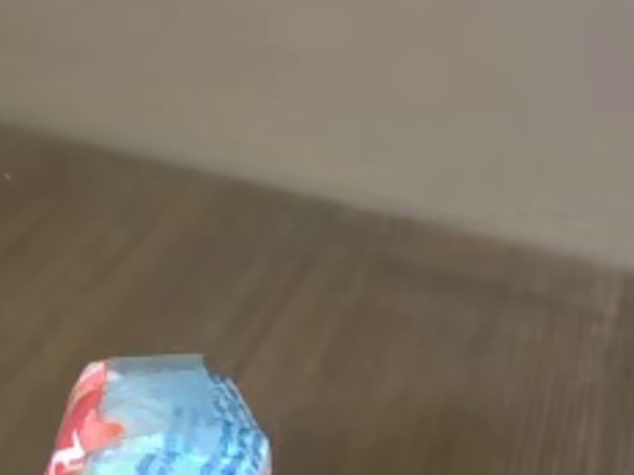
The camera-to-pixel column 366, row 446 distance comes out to 333 mm.
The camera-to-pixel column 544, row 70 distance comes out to 400 mm.
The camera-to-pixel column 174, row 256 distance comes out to 418 mm.
